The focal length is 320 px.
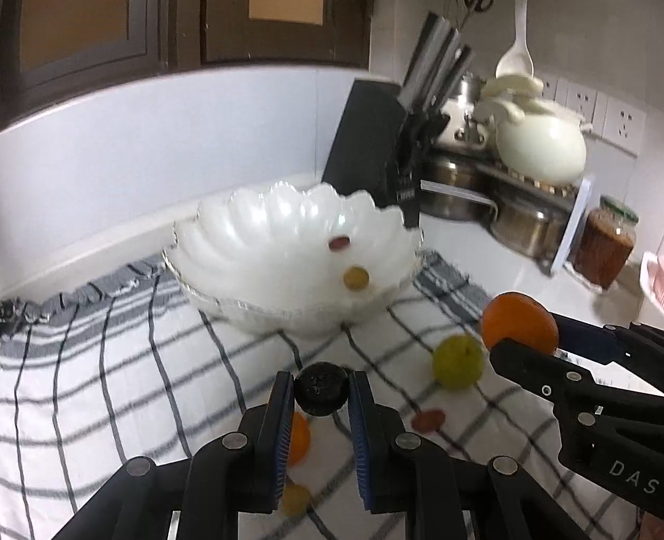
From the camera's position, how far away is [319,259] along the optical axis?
16.19 inches

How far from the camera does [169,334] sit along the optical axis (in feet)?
0.967

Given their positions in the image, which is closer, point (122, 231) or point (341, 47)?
point (122, 231)

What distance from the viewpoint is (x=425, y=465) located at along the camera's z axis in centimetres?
6.2

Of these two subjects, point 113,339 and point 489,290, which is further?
point 489,290

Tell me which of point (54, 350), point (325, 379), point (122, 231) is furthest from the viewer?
point (122, 231)

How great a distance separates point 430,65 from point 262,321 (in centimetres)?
33.7

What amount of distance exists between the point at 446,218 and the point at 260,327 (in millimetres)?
425

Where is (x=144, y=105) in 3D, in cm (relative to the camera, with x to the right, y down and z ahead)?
(-23.6, -21.9, 32.4)

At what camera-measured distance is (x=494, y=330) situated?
0.144 metres

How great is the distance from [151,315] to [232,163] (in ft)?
0.849

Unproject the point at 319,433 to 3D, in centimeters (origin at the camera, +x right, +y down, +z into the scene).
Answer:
(-0.9, 12.3, 22.1)

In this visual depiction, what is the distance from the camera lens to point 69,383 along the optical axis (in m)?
0.225

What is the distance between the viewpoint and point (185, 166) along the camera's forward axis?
1.340 ft

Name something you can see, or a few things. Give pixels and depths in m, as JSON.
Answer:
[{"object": "white scalloped bowl", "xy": [272, 236], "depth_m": 0.443}, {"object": "dark plum", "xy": [320, 387], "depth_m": 0.113}, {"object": "small yellow fruit", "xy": [295, 498], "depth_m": 0.164}, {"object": "red date", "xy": [428, 418], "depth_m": 0.224}, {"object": "checked cloth", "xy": [89, 387], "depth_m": 0.226}, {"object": "green apple", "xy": [457, 361], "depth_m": 0.242}]

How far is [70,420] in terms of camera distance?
7.59 inches

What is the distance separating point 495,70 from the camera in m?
0.447

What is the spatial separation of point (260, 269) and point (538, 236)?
43.6 cm
